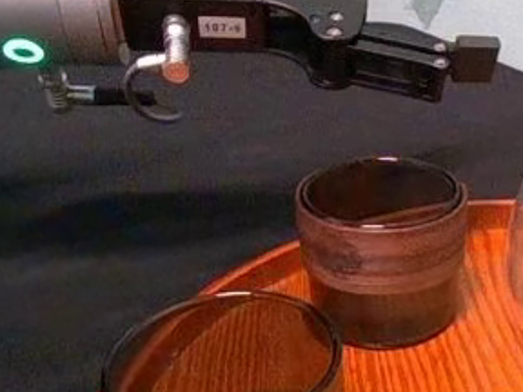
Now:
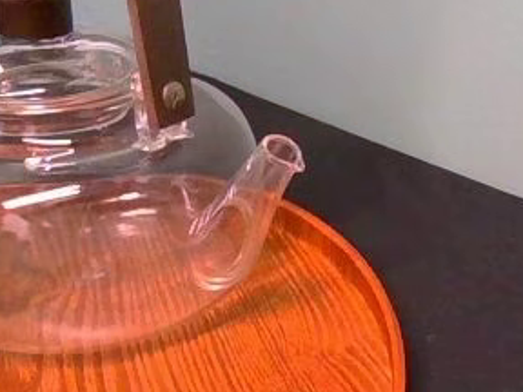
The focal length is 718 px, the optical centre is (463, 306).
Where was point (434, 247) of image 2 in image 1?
out of view
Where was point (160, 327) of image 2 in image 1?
out of view
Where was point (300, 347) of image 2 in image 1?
out of view
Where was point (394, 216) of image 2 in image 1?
out of view
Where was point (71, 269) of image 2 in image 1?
out of view
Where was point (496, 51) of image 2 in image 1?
out of view
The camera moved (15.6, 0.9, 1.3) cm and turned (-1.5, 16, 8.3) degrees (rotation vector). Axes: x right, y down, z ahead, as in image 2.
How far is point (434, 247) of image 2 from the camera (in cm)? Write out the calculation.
In image 1: out of view, so can't triangulate
Depth by eye ~ 35.8 cm
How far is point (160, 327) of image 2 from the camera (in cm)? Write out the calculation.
In image 1: out of view, so can't triangulate
Depth by eye ~ 26.7 cm
